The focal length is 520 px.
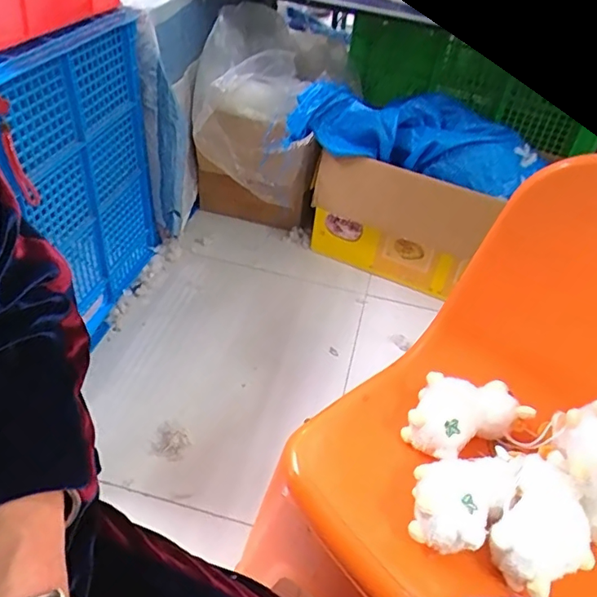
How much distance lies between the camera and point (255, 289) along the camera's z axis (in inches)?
46.76

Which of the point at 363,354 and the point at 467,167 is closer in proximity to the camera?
the point at 467,167

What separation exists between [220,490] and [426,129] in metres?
0.774

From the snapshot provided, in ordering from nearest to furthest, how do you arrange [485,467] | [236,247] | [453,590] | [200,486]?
[453,590] < [485,467] < [200,486] < [236,247]

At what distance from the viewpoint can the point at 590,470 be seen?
442mm

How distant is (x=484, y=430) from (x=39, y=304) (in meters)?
0.446

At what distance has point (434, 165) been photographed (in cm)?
106.8

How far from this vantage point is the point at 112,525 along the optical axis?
0.355 meters

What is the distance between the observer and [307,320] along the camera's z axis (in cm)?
111.2

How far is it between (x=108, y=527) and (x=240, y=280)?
2.873 ft

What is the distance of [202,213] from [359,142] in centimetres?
47.0

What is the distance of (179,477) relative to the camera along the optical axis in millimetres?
826

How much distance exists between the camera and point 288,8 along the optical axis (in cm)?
196.7

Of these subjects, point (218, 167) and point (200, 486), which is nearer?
point (200, 486)

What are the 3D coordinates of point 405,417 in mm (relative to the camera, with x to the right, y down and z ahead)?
(118, 131, 571)

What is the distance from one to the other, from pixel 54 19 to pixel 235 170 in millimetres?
471

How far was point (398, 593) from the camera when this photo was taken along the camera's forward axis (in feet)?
1.394

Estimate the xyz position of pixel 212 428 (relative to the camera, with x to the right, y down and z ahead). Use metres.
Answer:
(-0.151, 0.228, 0.910)

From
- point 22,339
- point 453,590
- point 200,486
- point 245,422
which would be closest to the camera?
point 22,339

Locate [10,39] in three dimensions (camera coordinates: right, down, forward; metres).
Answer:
(-0.381, -0.343, 0.688)

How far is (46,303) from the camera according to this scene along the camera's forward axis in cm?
34.9

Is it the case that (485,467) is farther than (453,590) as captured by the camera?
Yes

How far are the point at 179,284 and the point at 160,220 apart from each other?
0.495 feet
